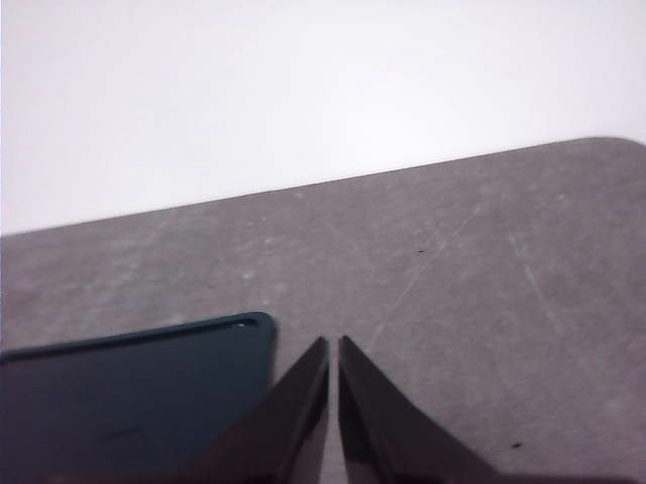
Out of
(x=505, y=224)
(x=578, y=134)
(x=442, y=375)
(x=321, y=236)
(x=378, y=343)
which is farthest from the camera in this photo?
(x=578, y=134)

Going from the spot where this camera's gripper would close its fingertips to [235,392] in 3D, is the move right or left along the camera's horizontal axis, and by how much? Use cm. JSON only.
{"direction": "left", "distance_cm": 7.0}

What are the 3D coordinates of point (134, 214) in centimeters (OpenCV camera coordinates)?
(-31.9, -4.3, 74.3)

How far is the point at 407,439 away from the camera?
0.239ft

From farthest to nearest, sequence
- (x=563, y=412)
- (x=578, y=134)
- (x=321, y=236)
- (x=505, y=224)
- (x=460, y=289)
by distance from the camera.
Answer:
(x=578, y=134) > (x=321, y=236) > (x=505, y=224) > (x=460, y=289) > (x=563, y=412)

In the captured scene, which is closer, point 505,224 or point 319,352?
point 319,352

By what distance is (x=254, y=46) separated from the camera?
64.7cm

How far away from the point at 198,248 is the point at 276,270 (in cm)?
14.2

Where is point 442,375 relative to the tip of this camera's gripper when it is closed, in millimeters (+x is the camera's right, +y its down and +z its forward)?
(77, 64, 194)

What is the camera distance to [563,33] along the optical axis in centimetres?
67.0

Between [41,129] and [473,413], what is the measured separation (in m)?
0.70

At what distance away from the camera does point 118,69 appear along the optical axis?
64.6 centimetres

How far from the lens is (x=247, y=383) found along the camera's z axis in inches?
13.23

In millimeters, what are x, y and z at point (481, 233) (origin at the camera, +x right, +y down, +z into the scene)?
(166, -8, 500)

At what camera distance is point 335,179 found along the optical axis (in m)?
0.75

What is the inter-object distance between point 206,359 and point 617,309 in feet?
1.06

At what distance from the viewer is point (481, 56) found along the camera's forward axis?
0.68 metres

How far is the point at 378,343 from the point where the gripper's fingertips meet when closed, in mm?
244

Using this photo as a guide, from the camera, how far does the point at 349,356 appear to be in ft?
0.35

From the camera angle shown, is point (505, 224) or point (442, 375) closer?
point (442, 375)

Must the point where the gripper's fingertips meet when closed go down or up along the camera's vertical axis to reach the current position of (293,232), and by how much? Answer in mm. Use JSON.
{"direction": "up", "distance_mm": 40}

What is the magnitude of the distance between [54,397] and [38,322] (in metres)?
0.15

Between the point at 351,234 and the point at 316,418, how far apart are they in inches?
18.15

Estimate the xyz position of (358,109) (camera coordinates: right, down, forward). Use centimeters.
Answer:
(4.2, -20.1, 69.6)

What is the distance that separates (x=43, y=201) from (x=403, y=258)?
58.8cm

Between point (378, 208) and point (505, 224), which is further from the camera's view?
point (378, 208)

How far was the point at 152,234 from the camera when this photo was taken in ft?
2.15
